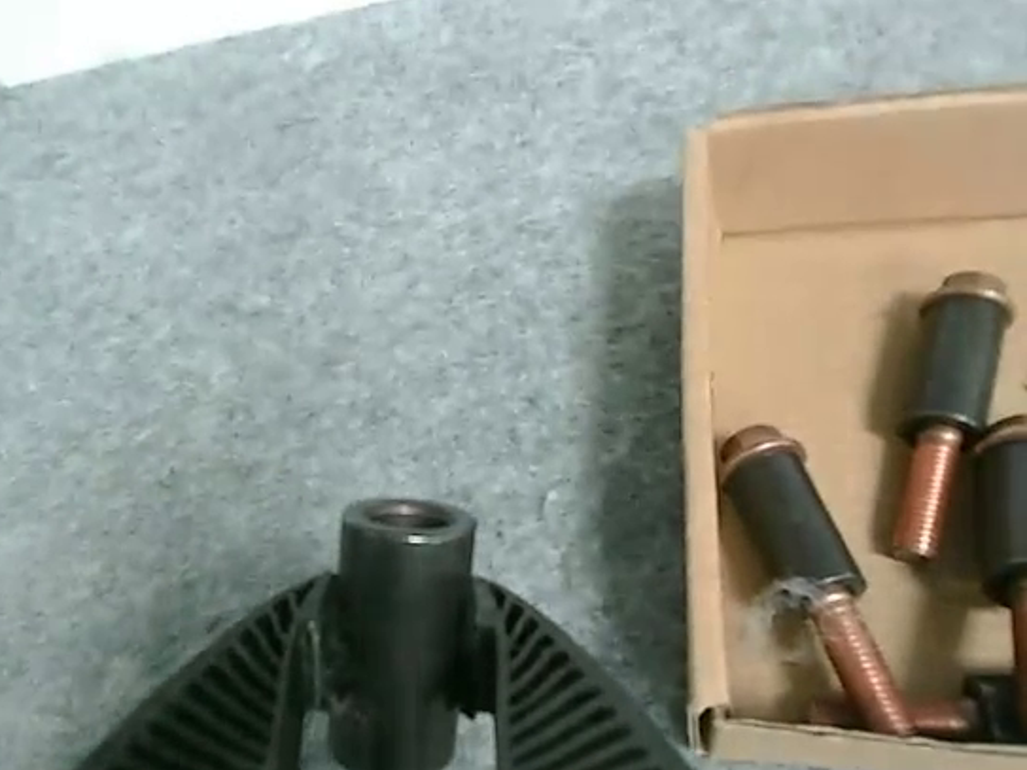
<question>Which side of the dark metal sleeve located at [772, 494], right or left as the camera sees it, would you poke so that it slides farther from the short black cylindrical metal sleeve located at [398, 600]?</question>
<answer>left</answer>
<question>Which arrow key, left or right, moves a cursor on this image from the dark metal sleeve located at [772, 494] toward the short black cylindrical metal sleeve located at [398, 600]?</question>
<answer>left</answer>
